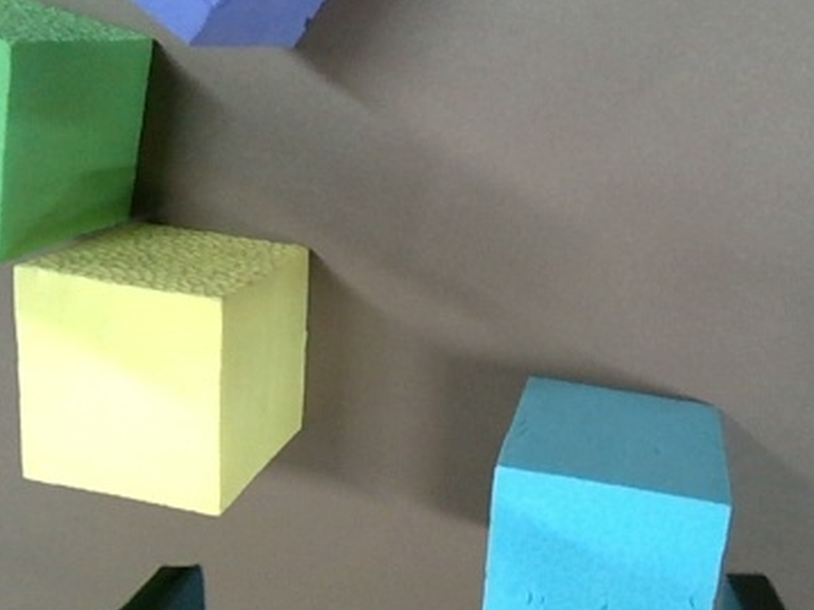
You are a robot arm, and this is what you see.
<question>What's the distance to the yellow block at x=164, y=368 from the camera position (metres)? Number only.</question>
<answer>0.231</answer>
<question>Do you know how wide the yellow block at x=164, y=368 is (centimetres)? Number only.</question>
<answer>8.1</answer>
